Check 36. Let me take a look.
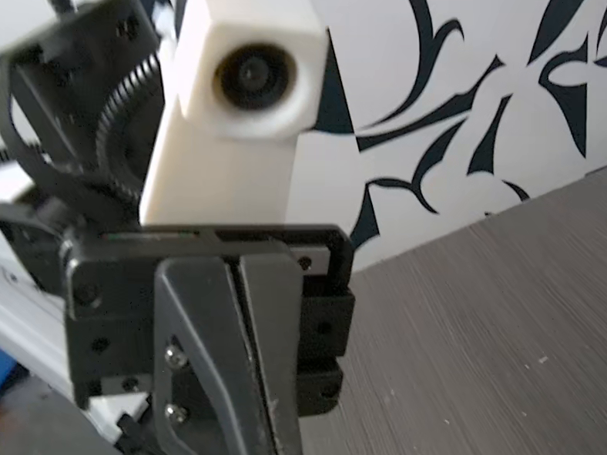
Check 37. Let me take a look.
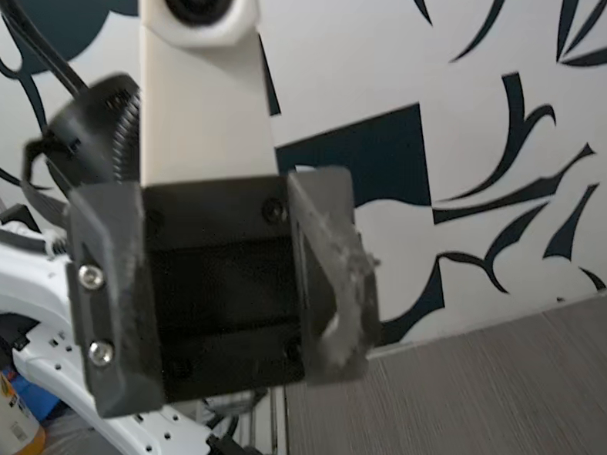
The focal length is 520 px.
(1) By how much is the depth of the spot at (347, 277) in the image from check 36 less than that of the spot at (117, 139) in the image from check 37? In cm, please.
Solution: 4.0
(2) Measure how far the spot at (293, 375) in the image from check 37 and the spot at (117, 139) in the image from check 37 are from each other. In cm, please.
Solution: 13.2
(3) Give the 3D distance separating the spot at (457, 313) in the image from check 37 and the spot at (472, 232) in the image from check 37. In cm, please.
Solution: 13.0
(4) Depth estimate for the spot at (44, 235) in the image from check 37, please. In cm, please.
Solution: 42.9
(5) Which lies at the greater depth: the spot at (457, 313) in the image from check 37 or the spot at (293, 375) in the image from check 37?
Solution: spot at (457, 313) in the image from check 37
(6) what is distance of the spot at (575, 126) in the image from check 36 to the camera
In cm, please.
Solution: 78.6
